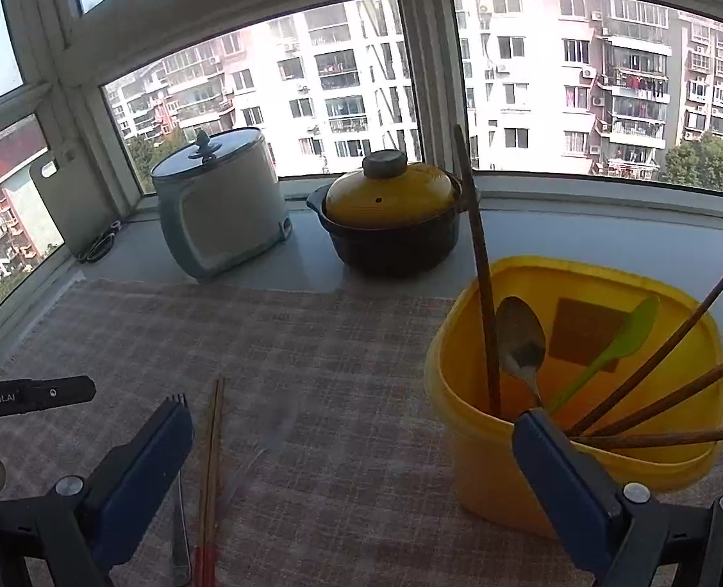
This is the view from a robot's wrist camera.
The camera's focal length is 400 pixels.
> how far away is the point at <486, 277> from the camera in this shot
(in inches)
7.7 in.
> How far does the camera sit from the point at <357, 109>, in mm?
553 mm.
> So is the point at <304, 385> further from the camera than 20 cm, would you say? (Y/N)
Y.
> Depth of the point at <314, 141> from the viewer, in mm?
609 mm.
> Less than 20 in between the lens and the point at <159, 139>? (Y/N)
N.
